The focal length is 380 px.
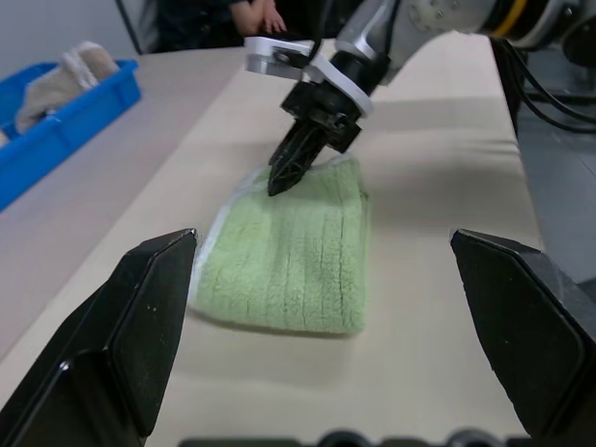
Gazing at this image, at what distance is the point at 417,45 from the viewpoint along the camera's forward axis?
1.009ft

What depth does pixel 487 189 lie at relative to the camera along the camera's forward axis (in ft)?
1.08

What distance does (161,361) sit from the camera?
0.249 ft

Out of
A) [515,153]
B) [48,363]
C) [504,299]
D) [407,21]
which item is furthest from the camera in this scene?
[515,153]

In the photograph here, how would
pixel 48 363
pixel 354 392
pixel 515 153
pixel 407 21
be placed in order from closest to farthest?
1. pixel 48 363
2. pixel 354 392
3. pixel 407 21
4. pixel 515 153

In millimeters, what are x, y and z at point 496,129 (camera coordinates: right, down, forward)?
(205, -97, 393)

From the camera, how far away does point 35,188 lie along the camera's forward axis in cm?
47.0

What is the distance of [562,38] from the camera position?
0.922 ft

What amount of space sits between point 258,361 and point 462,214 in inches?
7.81

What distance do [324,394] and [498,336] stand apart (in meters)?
0.17

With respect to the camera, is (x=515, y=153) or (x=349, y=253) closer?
(x=349, y=253)

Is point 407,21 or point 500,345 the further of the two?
point 407,21

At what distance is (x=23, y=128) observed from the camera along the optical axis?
57.0 cm

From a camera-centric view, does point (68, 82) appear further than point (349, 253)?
Yes

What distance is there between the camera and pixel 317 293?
248 mm

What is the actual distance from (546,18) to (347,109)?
15.4 centimetres

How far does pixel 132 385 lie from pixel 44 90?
0.68 m

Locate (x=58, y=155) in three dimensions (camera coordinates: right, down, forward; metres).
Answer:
(-0.319, -0.090, 0.498)

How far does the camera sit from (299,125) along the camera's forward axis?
12.51 inches

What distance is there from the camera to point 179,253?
8.8cm

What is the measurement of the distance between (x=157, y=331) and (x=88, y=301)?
0.01m

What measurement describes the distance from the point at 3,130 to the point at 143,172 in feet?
1.12

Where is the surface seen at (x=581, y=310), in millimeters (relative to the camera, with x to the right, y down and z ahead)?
(47, 14, 63)
